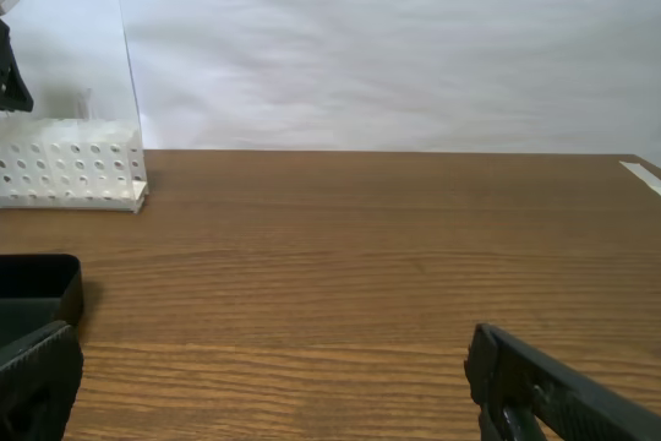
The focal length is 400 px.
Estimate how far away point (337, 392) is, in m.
0.277
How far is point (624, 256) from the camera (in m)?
0.408
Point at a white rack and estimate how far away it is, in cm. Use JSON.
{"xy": [49, 163], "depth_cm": 44.3}
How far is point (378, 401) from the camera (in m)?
0.272
